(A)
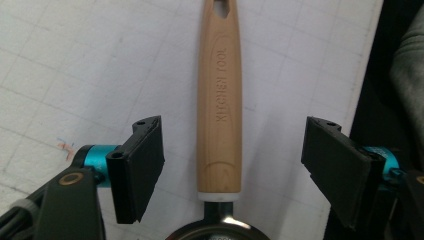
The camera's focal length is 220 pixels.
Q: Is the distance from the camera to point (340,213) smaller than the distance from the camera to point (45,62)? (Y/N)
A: Y.
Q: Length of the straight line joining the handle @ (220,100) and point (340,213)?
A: 65 mm.
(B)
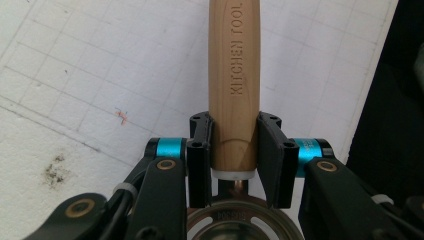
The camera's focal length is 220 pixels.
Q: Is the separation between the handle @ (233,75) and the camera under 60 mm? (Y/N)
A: N.
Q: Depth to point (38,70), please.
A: 153 mm.
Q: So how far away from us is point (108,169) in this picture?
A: 140 mm.
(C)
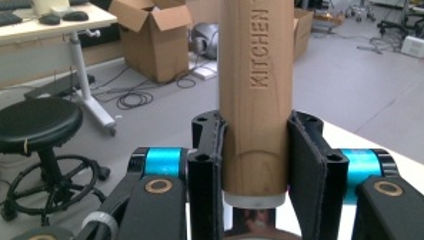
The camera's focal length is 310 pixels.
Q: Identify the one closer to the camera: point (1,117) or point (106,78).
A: Point (1,117).
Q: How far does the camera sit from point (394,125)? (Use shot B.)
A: 192 mm.
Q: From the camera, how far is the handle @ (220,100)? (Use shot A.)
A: 104 mm.
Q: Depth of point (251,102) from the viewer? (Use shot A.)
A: 127 mm.
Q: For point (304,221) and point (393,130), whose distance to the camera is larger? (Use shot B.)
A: Point (393,130).
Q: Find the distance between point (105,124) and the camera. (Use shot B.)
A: 145 mm.
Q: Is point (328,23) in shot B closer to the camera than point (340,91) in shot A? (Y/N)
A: N.
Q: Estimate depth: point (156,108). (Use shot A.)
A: 122 mm.
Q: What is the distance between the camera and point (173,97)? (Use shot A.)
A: 124 mm.
